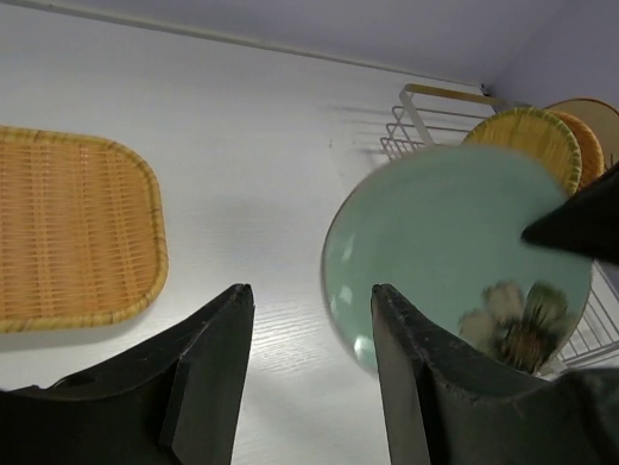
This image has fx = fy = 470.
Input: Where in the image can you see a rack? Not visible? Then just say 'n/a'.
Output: 403,134
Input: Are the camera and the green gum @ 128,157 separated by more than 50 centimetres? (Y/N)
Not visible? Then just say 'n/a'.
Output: n/a
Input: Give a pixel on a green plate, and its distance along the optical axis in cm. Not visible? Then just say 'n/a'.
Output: 444,246, 34.5 centimetres
